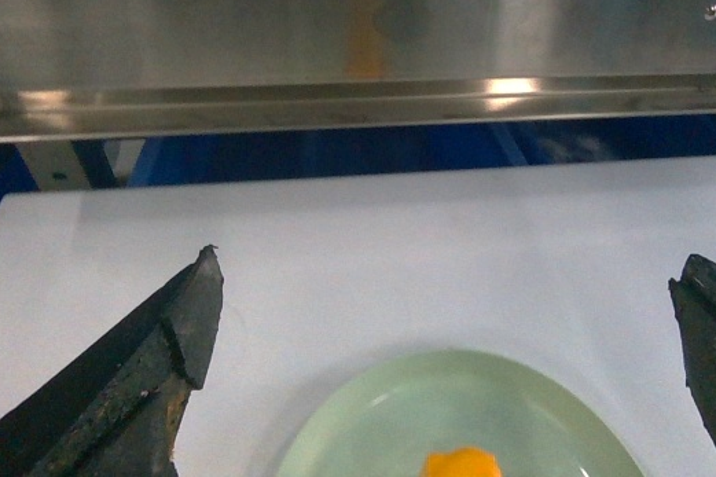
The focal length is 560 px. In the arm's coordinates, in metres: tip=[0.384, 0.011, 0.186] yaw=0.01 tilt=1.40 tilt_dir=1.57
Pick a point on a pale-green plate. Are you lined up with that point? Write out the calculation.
Pale-green plate: at (358, 428)
Going straight down, the gripper lands: below the picture
Gap right in the picture ≈ -0.017 m
Gap up in the picture ≈ 0.063 m
Picture right, in the arm's axes = (cos(yaw), sin(yaw)) = (cos(0.01), sin(0.01)) = (1.000, 0.010)
Picture up, in the arm's axes = (-sin(yaw), cos(yaw)) = (-0.010, 1.000)
Move = gap right × picture right + gap up × picture up = -0.017 × (1.000, 0.010) + 0.063 × (-0.010, 1.000) = (-0.018, 0.063) m
Target = tip + move = (0.384, 0.011) + (-0.018, 0.063) = (0.366, 0.074) m
Length of the move = √((-0.018)² + 0.063²) = 0.066 m
Lined up (within 0.02 m)? 0.066 ≥ 0.02, so no
